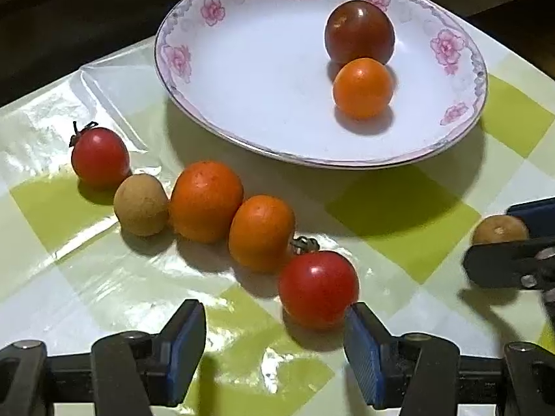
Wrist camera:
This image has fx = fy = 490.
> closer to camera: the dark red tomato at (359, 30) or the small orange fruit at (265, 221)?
small orange fruit
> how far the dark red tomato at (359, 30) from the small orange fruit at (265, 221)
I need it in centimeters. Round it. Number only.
13
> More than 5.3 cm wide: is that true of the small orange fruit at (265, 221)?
No
